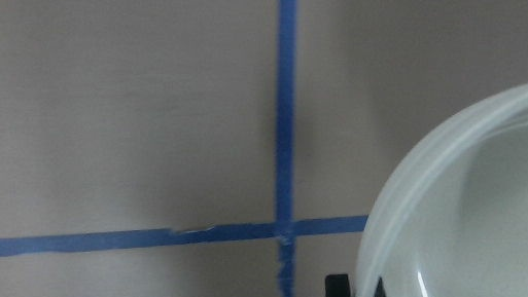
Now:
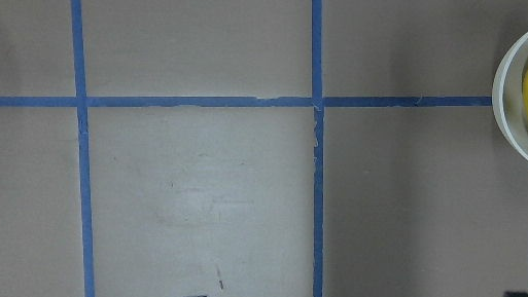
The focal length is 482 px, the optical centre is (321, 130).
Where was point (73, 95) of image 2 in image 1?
out of view
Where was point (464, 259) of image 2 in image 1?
out of view
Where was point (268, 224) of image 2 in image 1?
out of view
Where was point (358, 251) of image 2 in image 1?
out of view
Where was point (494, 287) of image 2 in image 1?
out of view
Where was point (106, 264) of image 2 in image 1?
out of view
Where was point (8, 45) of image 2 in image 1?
out of view
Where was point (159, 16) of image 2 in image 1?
out of view
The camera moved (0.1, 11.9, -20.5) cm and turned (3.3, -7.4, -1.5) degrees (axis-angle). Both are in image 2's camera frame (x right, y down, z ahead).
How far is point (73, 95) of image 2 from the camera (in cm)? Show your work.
Match in image 1: out of view, so can't triangulate
Depth by eye ≈ 49.2 cm
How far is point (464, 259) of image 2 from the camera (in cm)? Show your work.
Match in image 1: out of view, so can't triangulate
Depth by eye ≈ 52.9 cm
